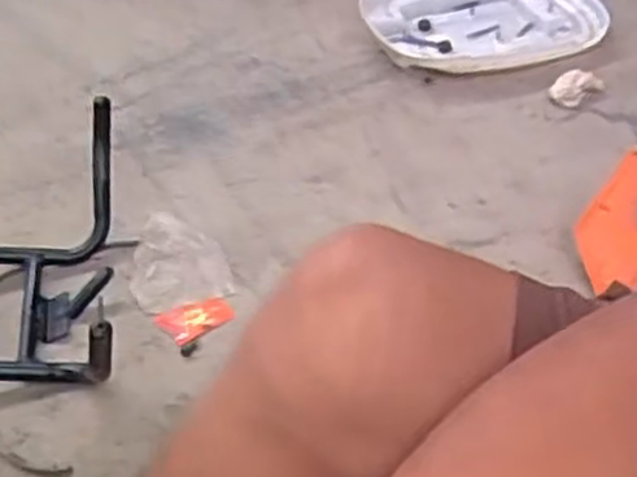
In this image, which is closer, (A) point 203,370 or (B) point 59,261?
(A) point 203,370

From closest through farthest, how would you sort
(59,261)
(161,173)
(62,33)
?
(59,261) → (161,173) → (62,33)

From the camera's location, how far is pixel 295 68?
132.5 cm

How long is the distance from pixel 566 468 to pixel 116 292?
70.9 centimetres

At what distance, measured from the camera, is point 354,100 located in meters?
1.256

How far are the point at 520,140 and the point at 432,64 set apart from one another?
23.5 cm

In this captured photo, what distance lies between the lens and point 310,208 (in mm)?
1083

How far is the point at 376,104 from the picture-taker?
124.3 cm

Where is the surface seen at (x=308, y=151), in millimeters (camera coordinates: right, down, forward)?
(-13, -114, 1166)

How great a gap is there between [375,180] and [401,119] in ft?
0.470

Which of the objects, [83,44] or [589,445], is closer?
[589,445]

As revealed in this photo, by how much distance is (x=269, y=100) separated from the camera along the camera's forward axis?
4.145 feet

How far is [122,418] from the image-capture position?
837 mm

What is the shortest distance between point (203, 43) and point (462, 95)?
39.6 centimetres

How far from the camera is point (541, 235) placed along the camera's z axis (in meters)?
1.002

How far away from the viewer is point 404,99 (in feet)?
4.119

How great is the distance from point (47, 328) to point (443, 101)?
0.626 metres

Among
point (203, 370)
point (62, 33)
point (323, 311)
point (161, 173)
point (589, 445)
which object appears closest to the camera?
point (589, 445)

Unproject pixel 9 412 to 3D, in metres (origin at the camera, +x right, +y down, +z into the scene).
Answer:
(-0.285, 0.161, 0.843)

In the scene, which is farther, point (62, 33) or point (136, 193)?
point (62, 33)

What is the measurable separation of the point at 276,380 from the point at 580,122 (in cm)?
91.9

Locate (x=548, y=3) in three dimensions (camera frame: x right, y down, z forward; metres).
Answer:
(0.364, -0.373, 1.408)

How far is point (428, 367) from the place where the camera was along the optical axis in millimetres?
372
